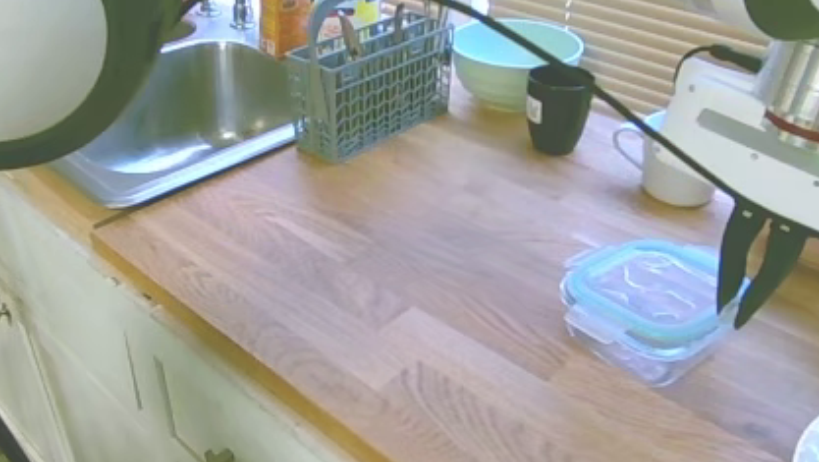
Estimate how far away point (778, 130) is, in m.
0.522
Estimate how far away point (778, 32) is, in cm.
41.8
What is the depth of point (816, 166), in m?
0.508
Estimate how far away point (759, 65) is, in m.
0.534
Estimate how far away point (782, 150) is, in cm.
52.2
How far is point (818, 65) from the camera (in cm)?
46.8
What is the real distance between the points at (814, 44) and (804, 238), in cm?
13.9
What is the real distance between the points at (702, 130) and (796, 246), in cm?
10.2
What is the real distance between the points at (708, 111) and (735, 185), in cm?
5.7
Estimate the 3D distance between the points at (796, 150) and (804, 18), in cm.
13.9
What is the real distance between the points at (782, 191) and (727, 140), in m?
0.051
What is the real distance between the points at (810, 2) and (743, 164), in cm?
17.0
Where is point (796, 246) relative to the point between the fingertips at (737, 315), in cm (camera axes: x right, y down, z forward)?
1.6, -5.7, -5.6
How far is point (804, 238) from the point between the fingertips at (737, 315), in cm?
8.9
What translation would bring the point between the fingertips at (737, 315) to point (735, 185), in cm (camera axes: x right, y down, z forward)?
-1.8, -9.9, -3.7
